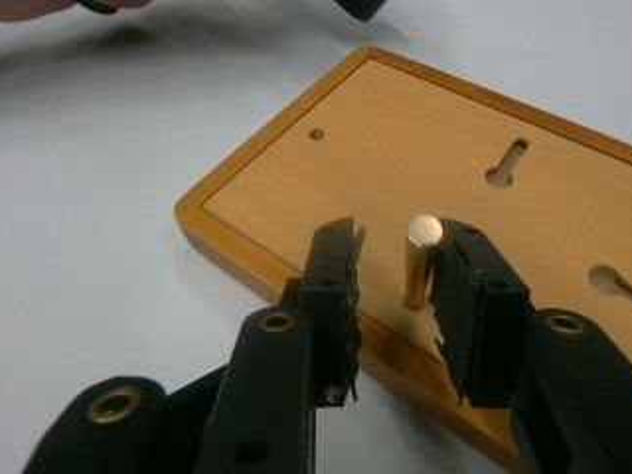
dist point x=573, y=255 to the small brass peg seen at x=419, y=259 (cm) = 6.7
camera depth of the small brass peg seen at x=419, y=259 (cm) = 9.1
closer to camera (point x=467, y=423 vs point x=573, y=255) = point x=467, y=423
point x=599, y=245 distance to camera (cm) = 12.7
estimated depth of point x=48, y=91 (cm) = 22.5
depth at point x=81, y=26 (cm) = 25.8
point x=303, y=208 observed depth (cm) = 14.6
